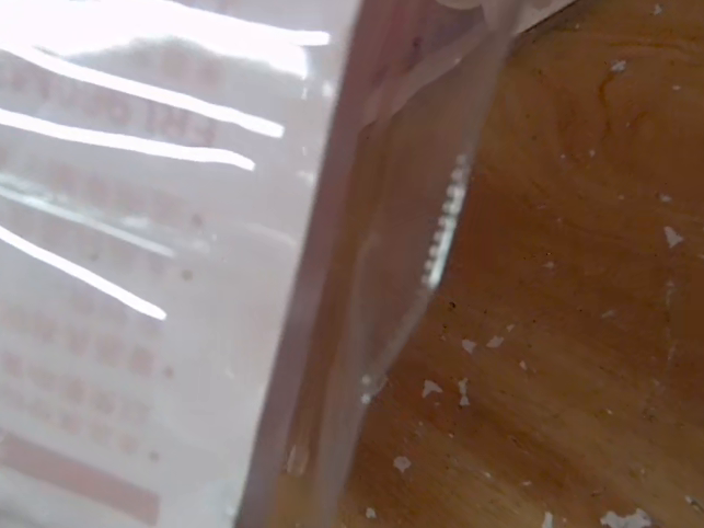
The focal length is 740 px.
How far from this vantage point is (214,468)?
8.6cm

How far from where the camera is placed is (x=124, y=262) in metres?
0.077

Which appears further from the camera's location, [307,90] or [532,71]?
[532,71]

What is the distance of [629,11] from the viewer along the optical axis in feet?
0.763

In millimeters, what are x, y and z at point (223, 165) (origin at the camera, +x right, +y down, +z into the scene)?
(-13, -9, 72)

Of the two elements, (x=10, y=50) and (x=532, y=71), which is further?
(x=532, y=71)

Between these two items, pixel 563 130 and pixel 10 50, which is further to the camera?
pixel 563 130

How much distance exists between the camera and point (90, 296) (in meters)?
0.078

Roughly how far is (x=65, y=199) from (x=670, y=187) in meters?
0.177

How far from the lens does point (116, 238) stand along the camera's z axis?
7.6 centimetres

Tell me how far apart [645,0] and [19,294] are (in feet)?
0.691

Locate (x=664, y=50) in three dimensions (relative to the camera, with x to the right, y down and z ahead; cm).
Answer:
(8.9, -5.7, 22.2)

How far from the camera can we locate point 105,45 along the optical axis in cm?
6.9

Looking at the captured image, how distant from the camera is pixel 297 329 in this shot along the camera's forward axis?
0.264 feet

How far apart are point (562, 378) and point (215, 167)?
6.12 inches

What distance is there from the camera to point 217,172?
72mm

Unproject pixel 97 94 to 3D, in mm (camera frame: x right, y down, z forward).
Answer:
(-25, -15, 71)

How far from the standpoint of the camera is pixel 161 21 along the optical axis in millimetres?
67

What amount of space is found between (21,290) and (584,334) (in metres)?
0.162

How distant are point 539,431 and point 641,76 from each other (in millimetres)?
101
